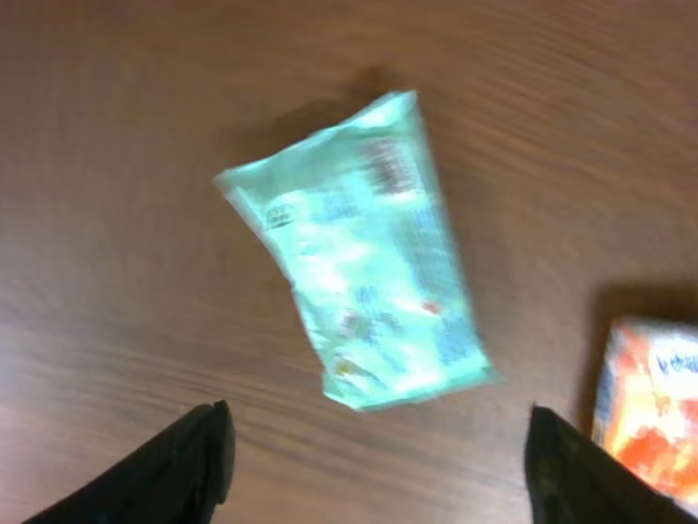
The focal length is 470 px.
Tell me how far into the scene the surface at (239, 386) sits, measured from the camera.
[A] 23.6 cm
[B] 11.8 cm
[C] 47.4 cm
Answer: [A] 23.6 cm
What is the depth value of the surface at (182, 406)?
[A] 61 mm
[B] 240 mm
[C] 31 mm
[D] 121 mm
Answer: [B] 240 mm
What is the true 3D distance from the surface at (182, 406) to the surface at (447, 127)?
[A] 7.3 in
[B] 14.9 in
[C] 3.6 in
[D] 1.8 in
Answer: [A] 7.3 in
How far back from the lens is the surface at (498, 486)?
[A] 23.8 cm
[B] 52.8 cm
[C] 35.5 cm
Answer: [A] 23.8 cm
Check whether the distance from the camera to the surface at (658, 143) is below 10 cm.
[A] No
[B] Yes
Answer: [A] No
